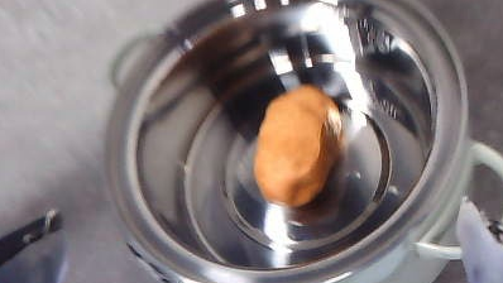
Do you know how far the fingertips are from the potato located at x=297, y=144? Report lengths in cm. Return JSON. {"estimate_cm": 25.2}
